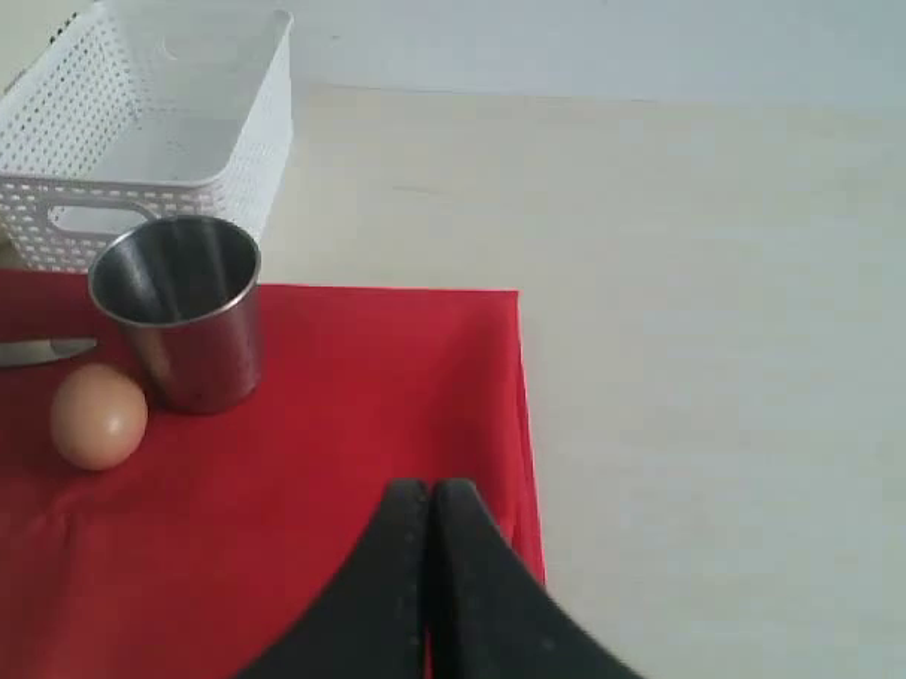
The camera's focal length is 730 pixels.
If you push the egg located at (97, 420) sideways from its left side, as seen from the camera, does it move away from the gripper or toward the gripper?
toward the gripper
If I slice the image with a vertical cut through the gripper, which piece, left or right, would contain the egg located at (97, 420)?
left
